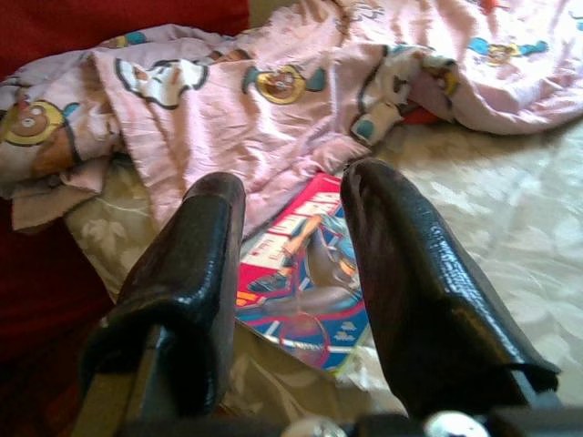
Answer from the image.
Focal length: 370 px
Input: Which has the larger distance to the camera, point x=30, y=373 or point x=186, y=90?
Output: Measured from the camera, the farther of point x=30, y=373 and point x=186, y=90 is point x=30, y=373.
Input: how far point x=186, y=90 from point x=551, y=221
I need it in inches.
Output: The 3D distance between point x=186, y=90 and point x=551, y=221 comes to 19.3 inches.
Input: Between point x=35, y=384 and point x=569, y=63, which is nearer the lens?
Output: Measured from the camera, the closer of point x=569, y=63 and point x=35, y=384 is point x=569, y=63.
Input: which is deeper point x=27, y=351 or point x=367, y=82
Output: Between point x=367, y=82 and point x=27, y=351, the one that lies farther from the camera is point x=27, y=351.
